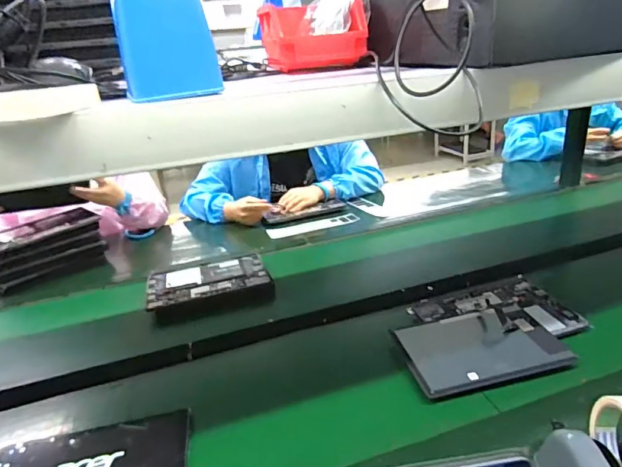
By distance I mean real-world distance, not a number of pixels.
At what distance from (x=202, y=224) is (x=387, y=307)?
2.747 feet

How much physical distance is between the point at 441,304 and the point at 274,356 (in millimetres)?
327

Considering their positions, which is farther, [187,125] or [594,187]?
[594,187]

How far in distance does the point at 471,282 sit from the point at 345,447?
1.540 ft

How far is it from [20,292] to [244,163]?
2.427 ft

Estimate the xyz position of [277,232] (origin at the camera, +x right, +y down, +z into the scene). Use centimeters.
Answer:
(-9.7, -0.3, 128.8)

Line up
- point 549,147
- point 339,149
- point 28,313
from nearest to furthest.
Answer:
1. point 28,313
2. point 339,149
3. point 549,147

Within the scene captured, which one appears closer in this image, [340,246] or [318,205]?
[340,246]

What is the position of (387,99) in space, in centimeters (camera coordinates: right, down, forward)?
(6.7, -11.5, 38.3)

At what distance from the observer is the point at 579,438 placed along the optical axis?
0.43m

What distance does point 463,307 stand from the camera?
32.74 inches

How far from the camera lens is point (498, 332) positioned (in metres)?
0.75

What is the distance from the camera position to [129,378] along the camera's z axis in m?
0.74

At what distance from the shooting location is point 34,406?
2.323 ft

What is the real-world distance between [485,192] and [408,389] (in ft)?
3.22

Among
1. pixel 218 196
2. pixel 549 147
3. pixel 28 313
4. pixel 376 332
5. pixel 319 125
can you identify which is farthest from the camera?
pixel 549 147

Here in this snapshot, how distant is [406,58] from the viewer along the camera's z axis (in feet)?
1.55

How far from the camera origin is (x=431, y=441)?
22.58 inches

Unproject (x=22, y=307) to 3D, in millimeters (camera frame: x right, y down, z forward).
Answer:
(-688, 177, 1076)

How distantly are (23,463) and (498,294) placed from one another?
81.0 cm

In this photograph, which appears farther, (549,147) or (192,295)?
(549,147)

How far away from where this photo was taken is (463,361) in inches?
27.47

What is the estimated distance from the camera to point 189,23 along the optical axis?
0.34 metres
